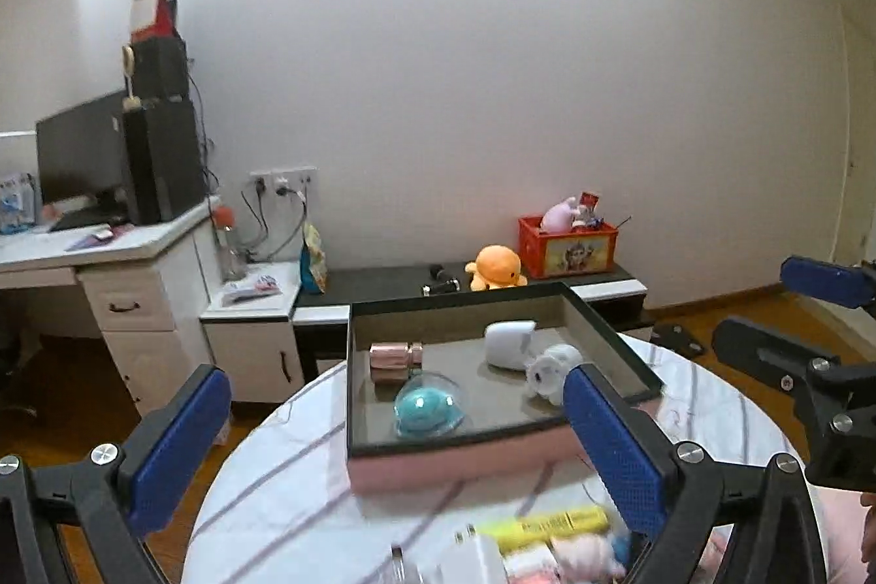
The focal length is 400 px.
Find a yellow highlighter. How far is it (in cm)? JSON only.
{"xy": [547, 526], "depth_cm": 22.5}
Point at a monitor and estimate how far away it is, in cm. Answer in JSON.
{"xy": [83, 155], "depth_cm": 114.7}
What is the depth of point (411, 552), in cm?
22.8
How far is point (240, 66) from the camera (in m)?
1.239
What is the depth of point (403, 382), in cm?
38.8
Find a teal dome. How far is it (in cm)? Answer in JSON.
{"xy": [425, 404], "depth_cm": 34.0}
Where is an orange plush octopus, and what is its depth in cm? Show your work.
Pixel: (494, 266)
Edge pixels: (465, 271), (521, 263)
Size in pixels = √((521 - 465)² + (271 - 263)²) = 57 px
Actual size ≈ 18.6 cm
Distance = focal length · actual size / size in pixels = 400 · 18.6 / 57 = 130.5 cm
